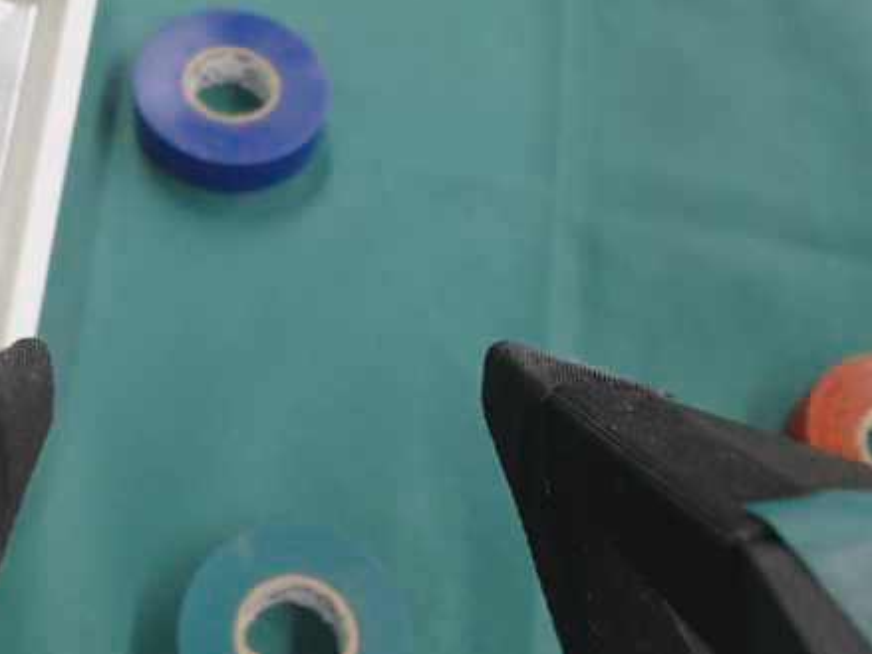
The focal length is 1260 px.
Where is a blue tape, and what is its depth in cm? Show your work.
Position in the image: (227, 154)
Edges: (136, 100), (326, 100)
Apparent span = 326 − 136 = 190 px
Physical span ≈ 7.2 cm
Distance = focal length × physical span / apparent span = 1260 × 7.2 / 190 = 47.7 cm
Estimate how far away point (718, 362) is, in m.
0.47
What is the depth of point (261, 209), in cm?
47.6
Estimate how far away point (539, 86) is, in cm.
52.1
